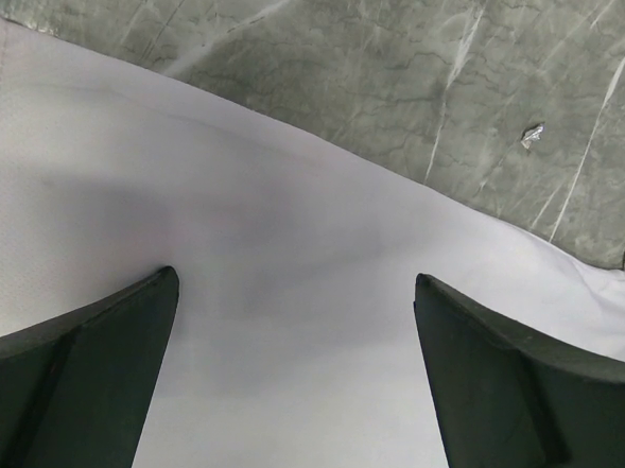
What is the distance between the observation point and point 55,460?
0.081 m

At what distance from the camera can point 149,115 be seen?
5.17 inches

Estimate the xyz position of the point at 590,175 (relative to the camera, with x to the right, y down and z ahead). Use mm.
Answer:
(152, -32, 225)

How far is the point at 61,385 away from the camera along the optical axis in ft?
0.268

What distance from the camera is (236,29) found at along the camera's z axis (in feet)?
0.434

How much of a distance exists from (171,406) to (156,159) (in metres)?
0.104

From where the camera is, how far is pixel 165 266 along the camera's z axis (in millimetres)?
150

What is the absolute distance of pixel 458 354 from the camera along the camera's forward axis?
0.339 feet

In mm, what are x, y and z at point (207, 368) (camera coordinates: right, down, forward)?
(-44, 56, 173)

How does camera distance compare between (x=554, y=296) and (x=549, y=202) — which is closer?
(x=549, y=202)

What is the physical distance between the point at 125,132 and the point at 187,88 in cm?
2.4

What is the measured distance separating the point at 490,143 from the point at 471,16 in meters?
0.055

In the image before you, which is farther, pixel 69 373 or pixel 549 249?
pixel 549 249

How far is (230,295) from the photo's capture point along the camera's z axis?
0.165m

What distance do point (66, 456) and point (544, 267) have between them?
24.1cm

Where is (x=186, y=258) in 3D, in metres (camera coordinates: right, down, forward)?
(-0.047, 0.009, 0.153)

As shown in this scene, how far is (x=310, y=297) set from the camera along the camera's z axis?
0.181m

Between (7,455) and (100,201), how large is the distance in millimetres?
83

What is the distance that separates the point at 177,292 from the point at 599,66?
0.720 feet

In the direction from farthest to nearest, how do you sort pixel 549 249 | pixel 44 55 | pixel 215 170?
pixel 549 249, pixel 215 170, pixel 44 55

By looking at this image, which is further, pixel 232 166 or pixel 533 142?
pixel 533 142

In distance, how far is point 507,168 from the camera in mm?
199

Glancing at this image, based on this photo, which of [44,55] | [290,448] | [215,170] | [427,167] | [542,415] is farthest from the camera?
[290,448]
